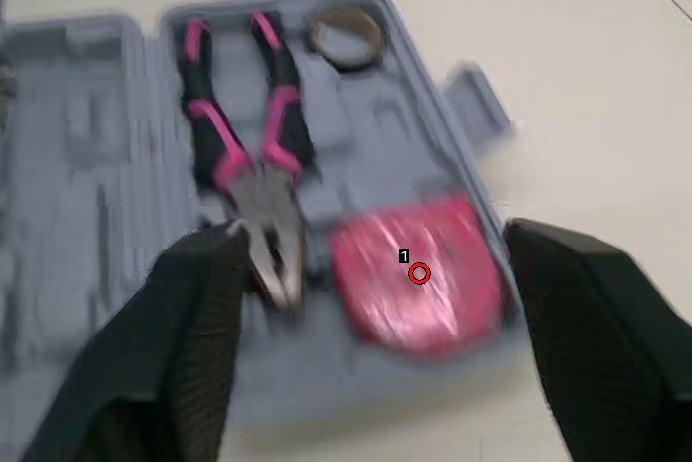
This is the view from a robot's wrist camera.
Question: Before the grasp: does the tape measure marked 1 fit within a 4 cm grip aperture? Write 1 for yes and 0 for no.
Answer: 0

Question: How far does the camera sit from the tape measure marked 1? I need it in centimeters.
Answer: 18.5 cm

